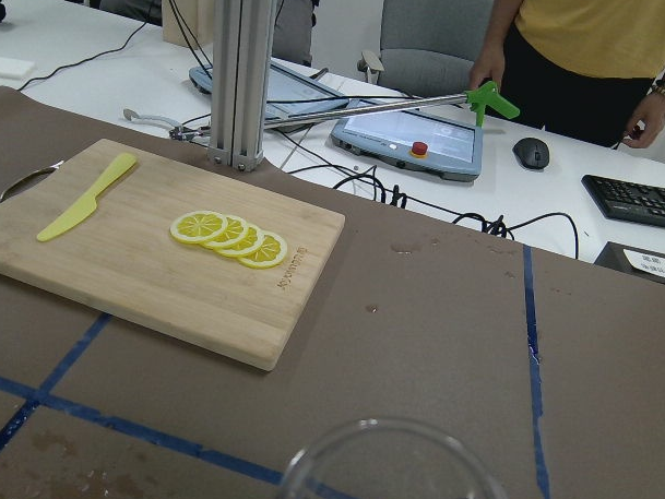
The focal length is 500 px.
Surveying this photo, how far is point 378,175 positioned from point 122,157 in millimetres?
472

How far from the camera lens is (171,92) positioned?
1.058 metres

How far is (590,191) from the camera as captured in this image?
1.029m

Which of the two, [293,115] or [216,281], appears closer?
[216,281]

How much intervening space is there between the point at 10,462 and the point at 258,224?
1.023 feet

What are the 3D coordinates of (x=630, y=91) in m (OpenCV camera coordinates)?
(0.721, -0.383, 1.213)

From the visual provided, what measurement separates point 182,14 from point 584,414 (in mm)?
1195

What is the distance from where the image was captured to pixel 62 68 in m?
1.056

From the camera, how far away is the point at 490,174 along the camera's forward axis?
101.8 cm

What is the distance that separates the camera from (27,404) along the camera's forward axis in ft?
1.244

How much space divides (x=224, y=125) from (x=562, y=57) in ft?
3.043

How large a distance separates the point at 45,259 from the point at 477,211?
686mm

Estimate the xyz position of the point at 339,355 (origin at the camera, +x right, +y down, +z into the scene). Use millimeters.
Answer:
(6, 98, 467)

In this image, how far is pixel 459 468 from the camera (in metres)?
0.399

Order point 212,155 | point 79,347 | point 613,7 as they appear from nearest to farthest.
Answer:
point 79,347 → point 212,155 → point 613,7

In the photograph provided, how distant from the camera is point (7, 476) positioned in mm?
338

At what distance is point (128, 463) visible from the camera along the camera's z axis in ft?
1.176

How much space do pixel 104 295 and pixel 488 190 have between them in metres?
0.736

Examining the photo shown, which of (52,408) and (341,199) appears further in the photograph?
(341,199)

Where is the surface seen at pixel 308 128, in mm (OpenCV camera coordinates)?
(-49, -248, 1034)

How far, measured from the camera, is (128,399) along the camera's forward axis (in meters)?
0.397

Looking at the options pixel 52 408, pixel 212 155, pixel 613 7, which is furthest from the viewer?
pixel 613 7

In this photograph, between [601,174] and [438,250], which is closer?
[438,250]
